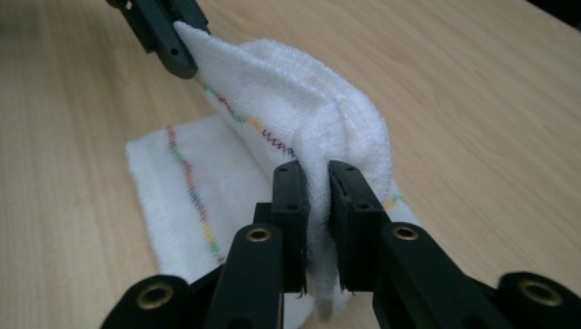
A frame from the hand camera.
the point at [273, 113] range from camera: 4.1 inches.
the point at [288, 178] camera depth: 3.3 inches.
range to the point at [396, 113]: 9.5 inches.
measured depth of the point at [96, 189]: 7.1 inches.
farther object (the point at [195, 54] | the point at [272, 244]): The point at [195, 54].
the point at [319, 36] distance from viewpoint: 11.5 inches.
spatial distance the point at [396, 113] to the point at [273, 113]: 6.7 inches.
